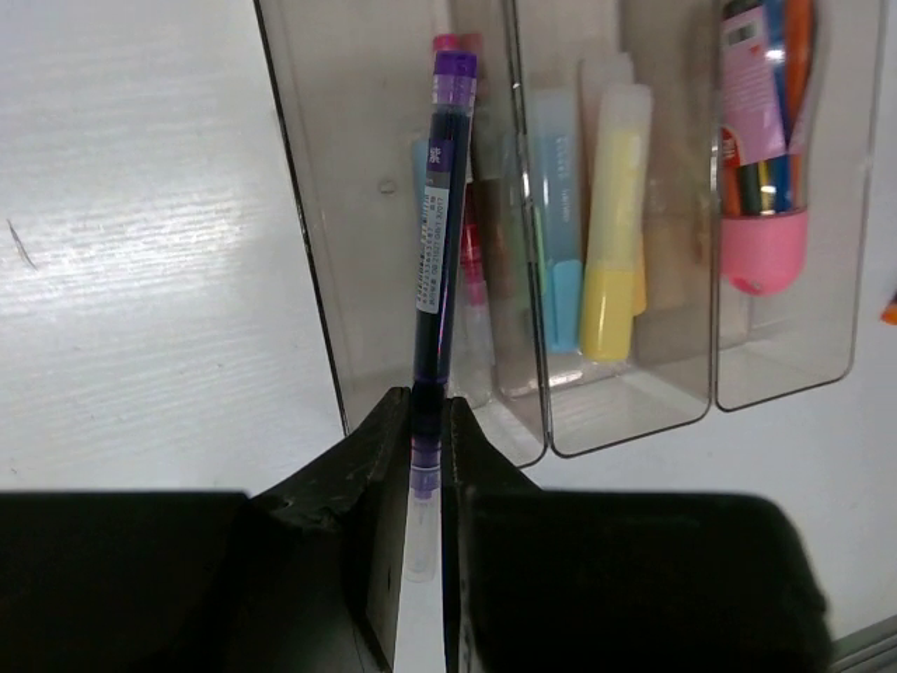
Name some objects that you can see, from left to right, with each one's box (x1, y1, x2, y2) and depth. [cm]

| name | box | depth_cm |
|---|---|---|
| clear plastic organizer | [261, 0, 719, 465] | 23.7 |
| red pen | [433, 34, 495, 365] | 25.6 |
| blue highlighter | [530, 88, 583, 353] | 23.4 |
| yellow highlighter | [580, 84, 653, 362] | 24.0 |
| clear plastic organizer | [716, 0, 884, 411] | 31.5 |
| pink pencil case | [720, 209, 809, 296] | 25.3 |
| orange object | [722, 167, 743, 217] | 25.5 |
| orange object | [785, 0, 814, 202] | 22.0 |
| orange object | [882, 296, 897, 327] | 33.6 |

